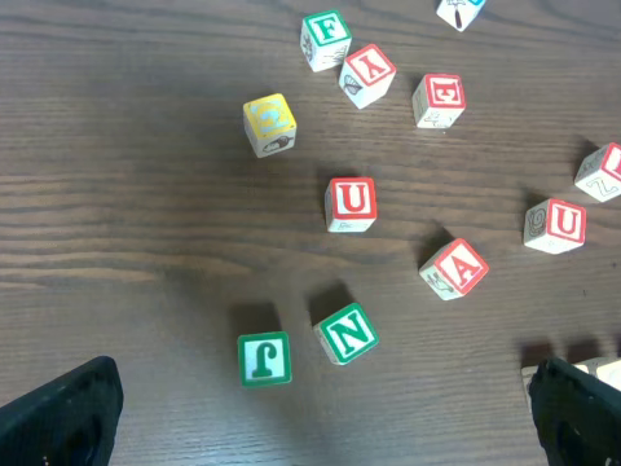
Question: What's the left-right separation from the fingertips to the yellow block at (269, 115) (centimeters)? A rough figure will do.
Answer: Left: 4 cm.

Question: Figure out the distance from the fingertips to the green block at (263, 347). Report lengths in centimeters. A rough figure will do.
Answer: 16 cm.

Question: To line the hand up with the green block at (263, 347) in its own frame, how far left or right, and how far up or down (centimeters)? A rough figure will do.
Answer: Left: 4 cm, then down: 10 cm.

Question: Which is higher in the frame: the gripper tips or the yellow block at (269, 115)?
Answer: The yellow block at (269, 115).

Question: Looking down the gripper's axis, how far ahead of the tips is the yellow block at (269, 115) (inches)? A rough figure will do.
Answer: 9 in.

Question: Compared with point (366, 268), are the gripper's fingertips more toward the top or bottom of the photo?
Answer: Bottom.

